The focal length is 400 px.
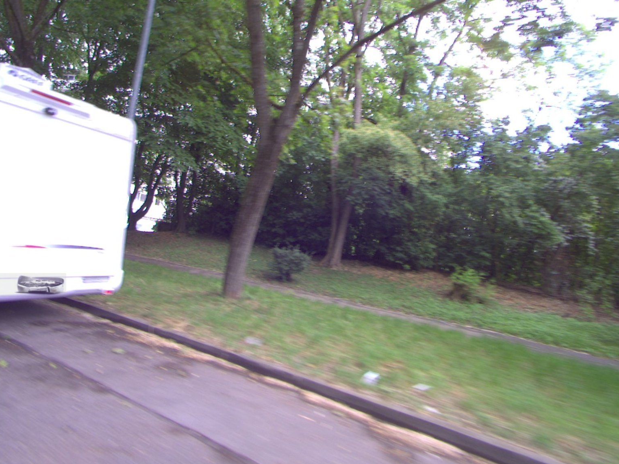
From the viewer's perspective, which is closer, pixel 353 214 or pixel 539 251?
pixel 539 251

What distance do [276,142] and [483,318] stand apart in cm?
705

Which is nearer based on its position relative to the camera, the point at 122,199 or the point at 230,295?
the point at 122,199

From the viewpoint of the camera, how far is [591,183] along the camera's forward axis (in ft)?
36.0

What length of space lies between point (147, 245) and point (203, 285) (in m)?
11.6

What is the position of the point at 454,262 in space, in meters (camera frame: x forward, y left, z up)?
(16.63, -6.05, -1.23)

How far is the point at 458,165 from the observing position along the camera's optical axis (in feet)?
51.6

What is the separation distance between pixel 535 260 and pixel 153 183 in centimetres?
2235

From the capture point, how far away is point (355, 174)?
15402mm

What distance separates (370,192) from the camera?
1353 centimetres

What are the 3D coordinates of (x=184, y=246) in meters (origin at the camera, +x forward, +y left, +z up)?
(18.85, 5.86, -0.68)

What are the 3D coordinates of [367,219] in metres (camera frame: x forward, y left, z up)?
(15.45, -2.24, 0.45)

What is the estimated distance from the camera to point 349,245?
17.0 meters

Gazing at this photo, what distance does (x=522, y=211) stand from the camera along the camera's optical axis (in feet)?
48.1

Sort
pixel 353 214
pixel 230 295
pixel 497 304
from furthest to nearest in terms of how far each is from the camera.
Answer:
pixel 353 214, pixel 497 304, pixel 230 295

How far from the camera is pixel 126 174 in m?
5.63

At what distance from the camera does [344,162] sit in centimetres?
1583

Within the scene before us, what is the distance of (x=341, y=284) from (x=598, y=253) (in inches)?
370

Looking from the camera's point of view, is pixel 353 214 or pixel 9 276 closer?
pixel 9 276

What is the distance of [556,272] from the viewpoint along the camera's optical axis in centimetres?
1264

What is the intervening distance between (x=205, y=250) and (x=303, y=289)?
725 cm

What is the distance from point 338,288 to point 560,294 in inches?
276

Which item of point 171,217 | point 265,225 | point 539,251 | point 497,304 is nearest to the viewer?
point 497,304
